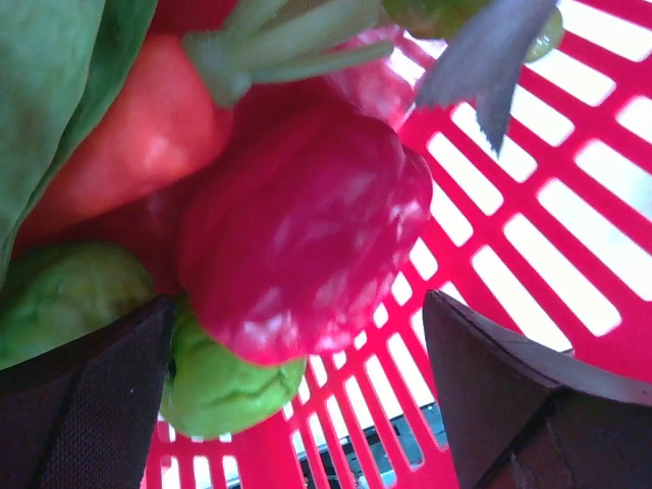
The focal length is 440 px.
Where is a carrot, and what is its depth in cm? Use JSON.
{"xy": [158, 138], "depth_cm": 11.6}
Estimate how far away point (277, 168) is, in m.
0.138
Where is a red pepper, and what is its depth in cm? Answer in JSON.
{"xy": [308, 209], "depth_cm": 13.3}
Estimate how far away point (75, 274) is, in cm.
13.5
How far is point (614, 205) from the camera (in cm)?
11.9
